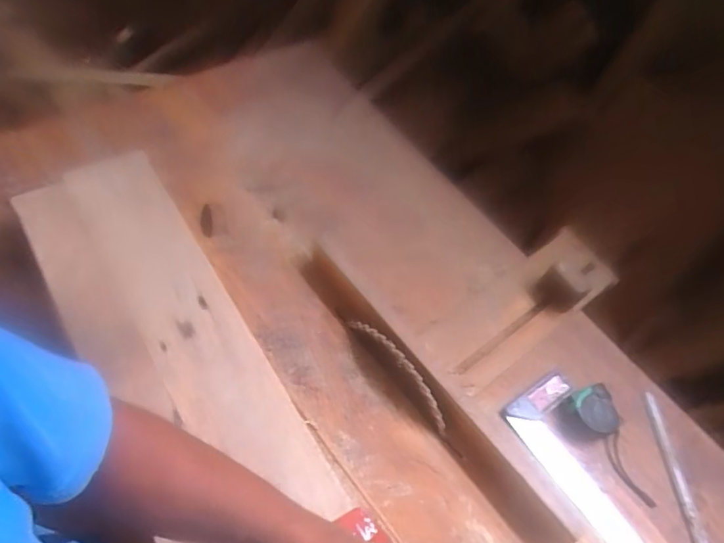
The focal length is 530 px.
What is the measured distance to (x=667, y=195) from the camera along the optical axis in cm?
159.0

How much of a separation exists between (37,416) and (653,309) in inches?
61.41

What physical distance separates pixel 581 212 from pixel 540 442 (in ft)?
3.732

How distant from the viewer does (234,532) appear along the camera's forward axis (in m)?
0.380

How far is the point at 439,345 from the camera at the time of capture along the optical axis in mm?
780

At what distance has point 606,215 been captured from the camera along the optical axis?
5.446 ft

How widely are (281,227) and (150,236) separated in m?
0.220

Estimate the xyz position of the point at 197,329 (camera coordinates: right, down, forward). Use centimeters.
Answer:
(-21.2, 7.5, 67.9)

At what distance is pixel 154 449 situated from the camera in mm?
398

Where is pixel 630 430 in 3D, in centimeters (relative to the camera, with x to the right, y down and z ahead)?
(39.0, 23.1, 76.5)

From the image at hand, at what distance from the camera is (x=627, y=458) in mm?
745

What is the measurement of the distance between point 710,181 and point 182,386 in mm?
1536

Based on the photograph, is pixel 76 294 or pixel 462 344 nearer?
pixel 76 294

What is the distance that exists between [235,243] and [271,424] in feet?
1.162

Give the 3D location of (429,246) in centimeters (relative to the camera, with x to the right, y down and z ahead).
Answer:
(12.1, -4.4, 93.9)

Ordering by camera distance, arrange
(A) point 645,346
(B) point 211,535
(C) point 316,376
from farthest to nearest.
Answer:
(A) point 645,346, (C) point 316,376, (B) point 211,535

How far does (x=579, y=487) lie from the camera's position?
2.362 ft

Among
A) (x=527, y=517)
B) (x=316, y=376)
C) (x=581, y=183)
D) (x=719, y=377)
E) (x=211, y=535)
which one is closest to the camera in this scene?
(x=211, y=535)

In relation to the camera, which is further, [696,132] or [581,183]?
[581,183]

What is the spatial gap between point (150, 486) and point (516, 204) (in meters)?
1.582

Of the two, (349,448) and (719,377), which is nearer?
(349,448)

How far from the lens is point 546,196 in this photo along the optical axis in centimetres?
174.1

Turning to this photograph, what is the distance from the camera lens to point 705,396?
1312mm
